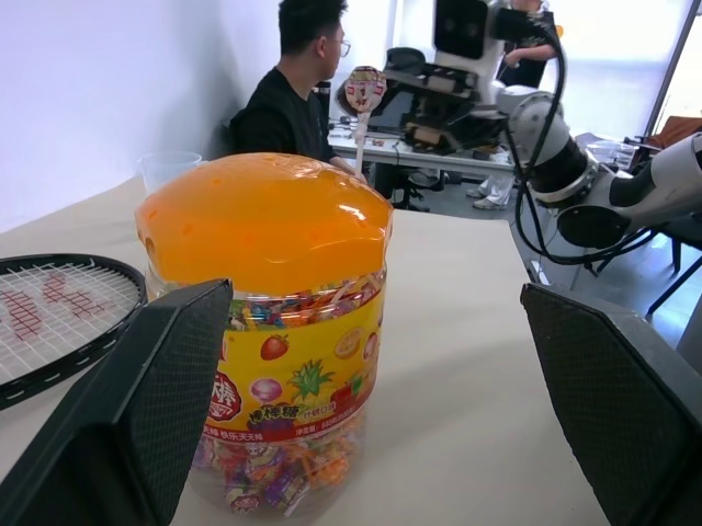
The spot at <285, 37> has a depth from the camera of 112.0 centimetres.
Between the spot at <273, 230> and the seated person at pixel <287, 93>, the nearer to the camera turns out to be the spot at <273, 230>.
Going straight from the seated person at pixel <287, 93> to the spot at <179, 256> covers 106.4 centimetres.
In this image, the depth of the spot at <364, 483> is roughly 28.7 centimetres.
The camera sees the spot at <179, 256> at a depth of 17.7 centimetres.
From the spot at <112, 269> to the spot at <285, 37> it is 87.0 centimetres.
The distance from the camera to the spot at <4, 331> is 39.4 centimetres.
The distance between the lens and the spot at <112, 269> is 49.7 centimetres.
